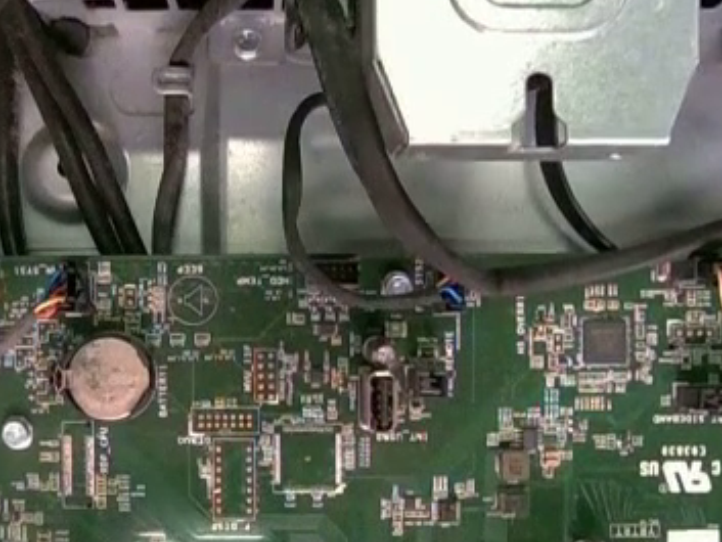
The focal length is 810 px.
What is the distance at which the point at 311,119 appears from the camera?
0.217m

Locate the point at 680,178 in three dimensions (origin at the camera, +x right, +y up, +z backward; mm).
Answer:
(84, 24, -227)

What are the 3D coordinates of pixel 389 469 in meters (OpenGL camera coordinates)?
(0.007, -0.049, -0.200)

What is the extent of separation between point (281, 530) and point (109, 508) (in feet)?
0.141

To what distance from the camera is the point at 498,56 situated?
0.124 meters

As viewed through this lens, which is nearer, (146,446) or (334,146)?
(146,446)

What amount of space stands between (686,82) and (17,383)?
0.514 feet

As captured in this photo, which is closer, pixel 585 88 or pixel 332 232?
pixel 585 88

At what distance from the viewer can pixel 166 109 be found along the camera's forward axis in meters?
0.212

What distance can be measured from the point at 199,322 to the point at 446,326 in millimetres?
61

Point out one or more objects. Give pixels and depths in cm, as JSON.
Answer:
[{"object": "coin battery", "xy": [107, 377], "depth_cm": 18.7}, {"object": "green circuit board", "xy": [467, 442], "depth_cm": 20.3}]

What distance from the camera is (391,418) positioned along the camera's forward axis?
0.188m

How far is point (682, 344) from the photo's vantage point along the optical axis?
8.28 inches

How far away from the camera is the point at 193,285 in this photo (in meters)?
0.197

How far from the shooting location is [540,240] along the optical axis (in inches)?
8.70

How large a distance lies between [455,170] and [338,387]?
0.066m

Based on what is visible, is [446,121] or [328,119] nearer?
[446,121]

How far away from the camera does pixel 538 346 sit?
0.676 feet
